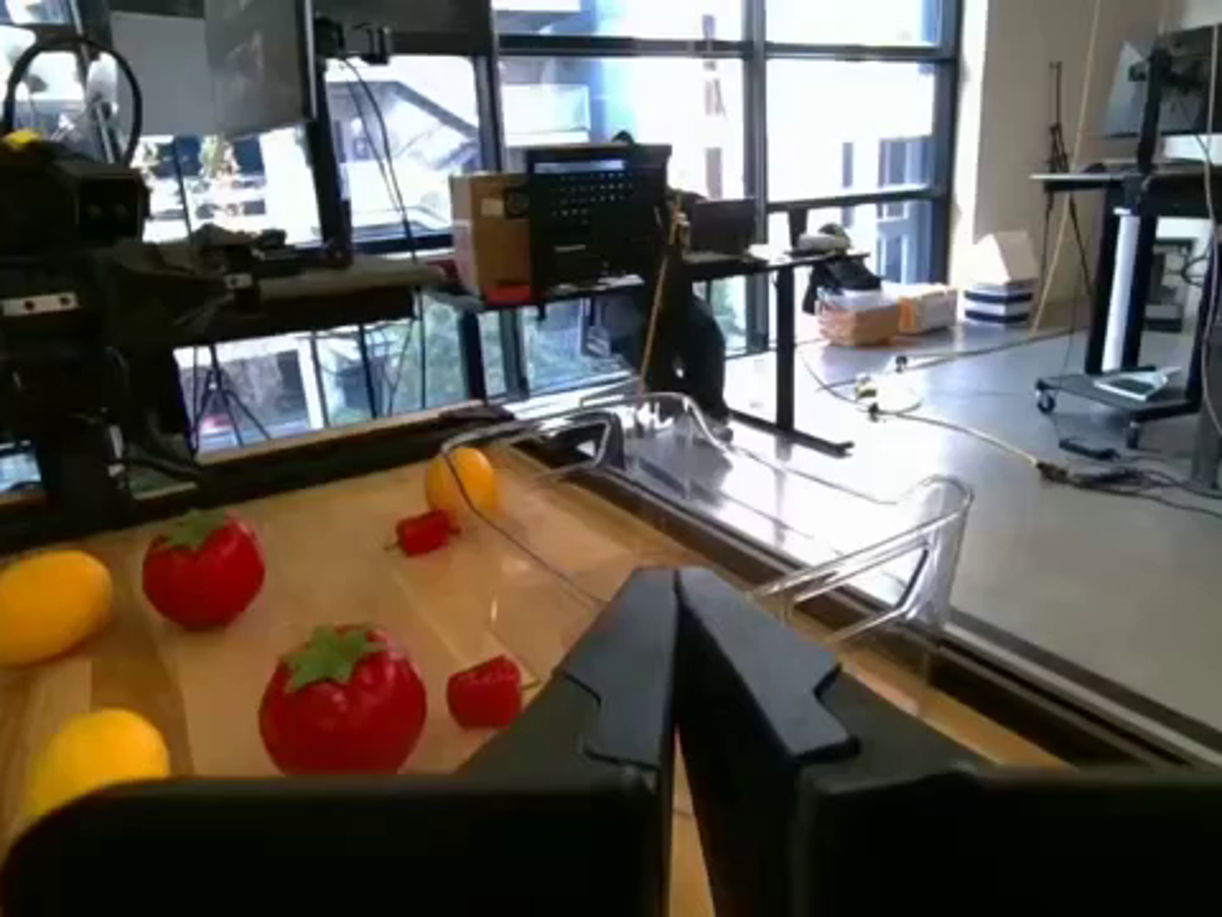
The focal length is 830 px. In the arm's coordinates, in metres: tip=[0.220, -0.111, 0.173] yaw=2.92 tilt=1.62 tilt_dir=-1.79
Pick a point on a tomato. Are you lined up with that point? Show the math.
Tomato: at (344, 696)
Going straight down, the gripper lands: below the image
Error right in the image ≈ -0.125 m
Error up in the image ≈ 0.190 m
Image right, in the arm's axes = (cos(yaw), sin(yaw)) = (cos(2.92), sin(2.92)) = (-0.976, 0.220)
Image up, in the arm's axes = (-sin(yaw), cos(yaw)) = (-0.220, -0.976)
Move = error right × image right + error up × image up = -0.125 × (-0.976, 0.220) + 0.190 × (-0.220, -0.976) = (0.080, -0.213) m
New position = tip + move = (0.220, -0.111) + (0.080, -0.213) = (0.300, -0.324) m
Length of the move = √(0.080² + (-0.213)²) = 0.228 m
Lined up (within 0.02 m)? 0.228 ≥ 0.02, so no
